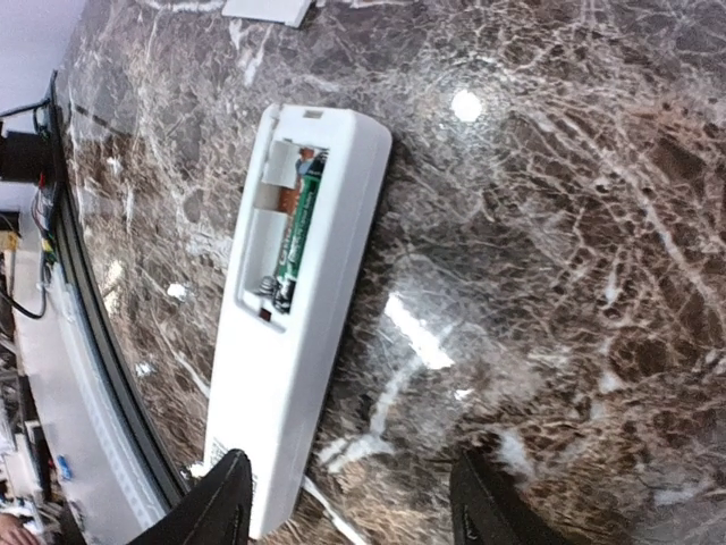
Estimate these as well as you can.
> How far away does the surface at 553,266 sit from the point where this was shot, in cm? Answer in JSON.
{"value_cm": 8.2}
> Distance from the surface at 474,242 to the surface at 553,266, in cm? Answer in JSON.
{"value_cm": 2.1}
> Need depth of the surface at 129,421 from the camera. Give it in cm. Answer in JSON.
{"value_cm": 22.6}
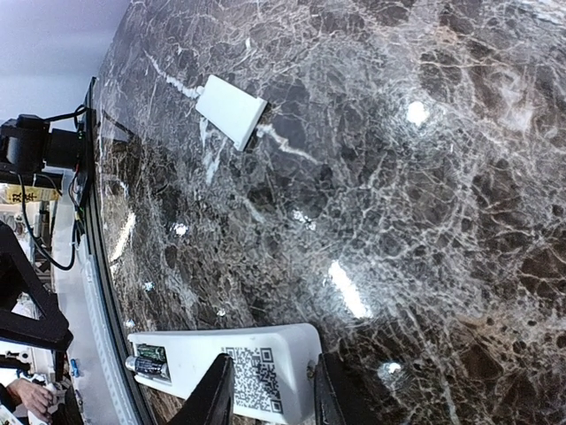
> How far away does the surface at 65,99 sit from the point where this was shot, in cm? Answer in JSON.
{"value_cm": 53.7}
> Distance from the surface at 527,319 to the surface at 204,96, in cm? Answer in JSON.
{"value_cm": 18.6}
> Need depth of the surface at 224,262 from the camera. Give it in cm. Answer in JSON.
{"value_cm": 14.7}
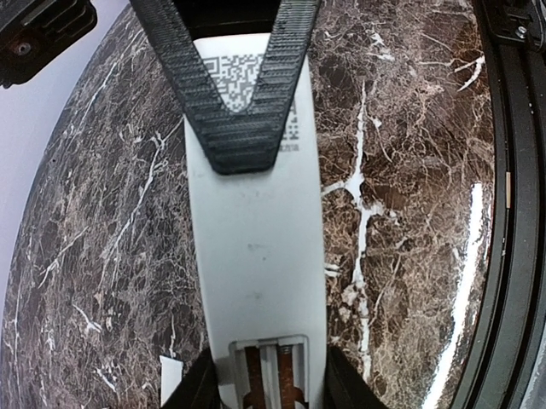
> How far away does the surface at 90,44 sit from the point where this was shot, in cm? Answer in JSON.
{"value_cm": 53.8}
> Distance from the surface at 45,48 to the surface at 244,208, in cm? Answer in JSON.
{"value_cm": 11.4}
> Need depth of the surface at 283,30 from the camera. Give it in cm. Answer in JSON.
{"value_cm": 5.8}
